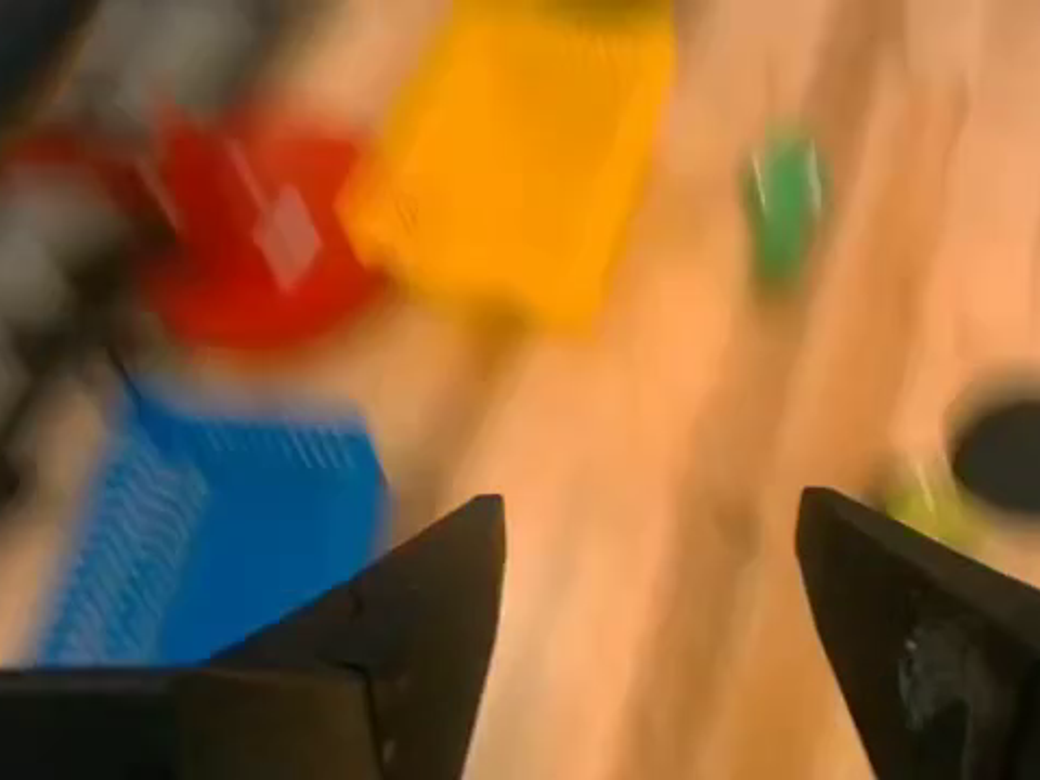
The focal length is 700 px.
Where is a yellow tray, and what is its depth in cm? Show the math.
Pixel: (488, 206)
Edge pixels: (400, 104), (642, 180)
Apparent span = √((642 − 400)² + (180 − 104)²) = 254 px
Actual span ≈ 12.0 cm
Distance from the camera = focal length × actual span / apparent span = 700 × 12.0 / 254 = 33.1 cm
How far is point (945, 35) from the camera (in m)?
0.371
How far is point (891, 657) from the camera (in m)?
0.080
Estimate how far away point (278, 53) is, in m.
0.418
